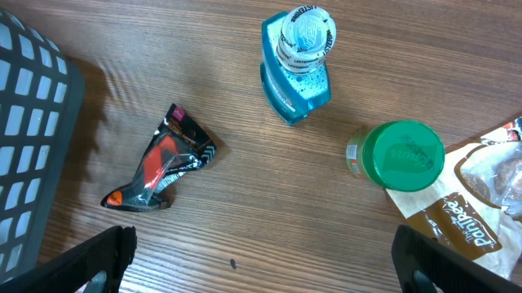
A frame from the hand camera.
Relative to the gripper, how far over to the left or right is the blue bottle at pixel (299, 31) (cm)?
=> 2 cm to the right.
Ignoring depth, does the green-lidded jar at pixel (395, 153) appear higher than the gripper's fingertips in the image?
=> Yep.
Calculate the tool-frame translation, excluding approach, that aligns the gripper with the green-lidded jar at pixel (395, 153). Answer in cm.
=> 12 cm to the right; 4 cm down.
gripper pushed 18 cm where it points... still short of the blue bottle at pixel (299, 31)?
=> Nope.
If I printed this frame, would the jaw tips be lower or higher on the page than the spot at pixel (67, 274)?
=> Higher.
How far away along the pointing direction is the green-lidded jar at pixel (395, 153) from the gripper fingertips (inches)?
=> 5 in.
